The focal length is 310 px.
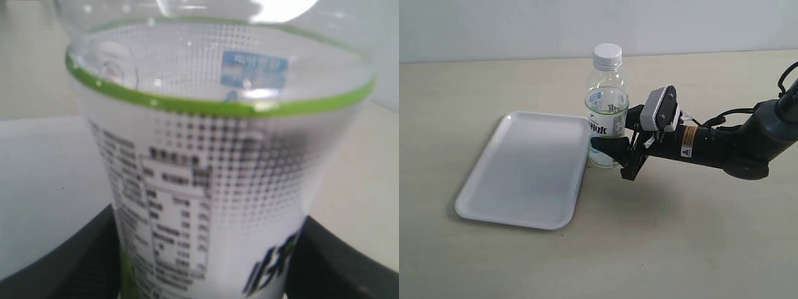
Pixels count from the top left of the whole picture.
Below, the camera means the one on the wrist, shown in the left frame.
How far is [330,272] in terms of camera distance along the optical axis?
0.239 feet

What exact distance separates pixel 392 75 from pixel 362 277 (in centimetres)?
39.2

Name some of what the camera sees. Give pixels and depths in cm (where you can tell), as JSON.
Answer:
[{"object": "bottle", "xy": [212, 186]}, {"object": "tray", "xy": [43, 186], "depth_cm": 24.2}]

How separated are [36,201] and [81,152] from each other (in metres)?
0.065

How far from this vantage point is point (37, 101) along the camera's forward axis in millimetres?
366

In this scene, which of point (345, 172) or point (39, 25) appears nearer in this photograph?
point (345, 172)

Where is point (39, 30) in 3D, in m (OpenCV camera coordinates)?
(-0.211, -0.141, 0.411)

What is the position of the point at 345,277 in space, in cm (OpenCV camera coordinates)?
(3.3, 3.1, 6.9)

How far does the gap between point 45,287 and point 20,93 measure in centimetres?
37.7

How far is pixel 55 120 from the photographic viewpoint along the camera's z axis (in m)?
0.331

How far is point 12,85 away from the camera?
15.78 inches

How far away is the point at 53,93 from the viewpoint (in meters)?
0.386

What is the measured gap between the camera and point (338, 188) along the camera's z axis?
260 millimetres

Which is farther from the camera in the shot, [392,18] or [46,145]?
[392,18]

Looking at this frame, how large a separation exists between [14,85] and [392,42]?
0.475 m

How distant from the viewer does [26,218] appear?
0.702 ft

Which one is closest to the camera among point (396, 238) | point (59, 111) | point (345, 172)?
point (396, 238)

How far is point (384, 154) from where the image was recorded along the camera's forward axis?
30.9cm
